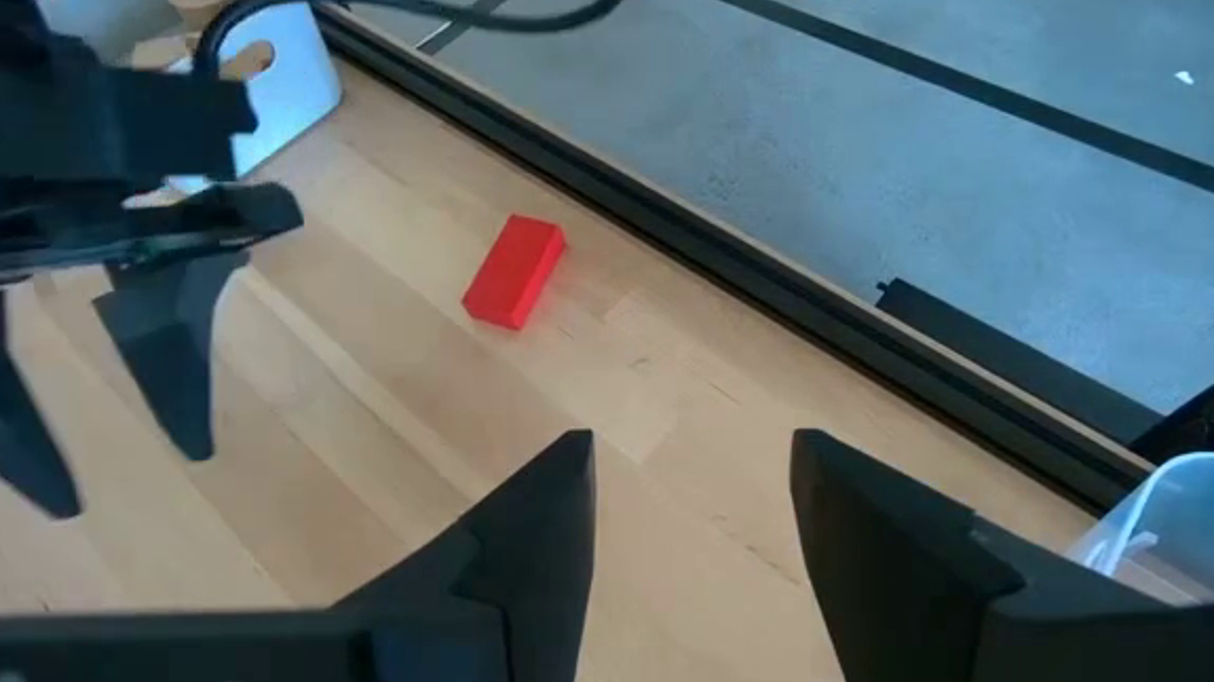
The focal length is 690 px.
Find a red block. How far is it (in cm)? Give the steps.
Pixel: (518, 271)
Opposite edges: (486, 256), (544, 287)
Size in pixels = sqrt((544 - 486)**2 + (287 - 256)**2) = 66 px
Physical size ~ 3.6 cm
Depth = focal length * physical size / size in pixels = 690 * 3.6 / 66 = 37.6 cm
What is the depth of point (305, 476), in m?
0.328
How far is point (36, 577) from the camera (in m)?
0.314
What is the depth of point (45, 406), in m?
0.361
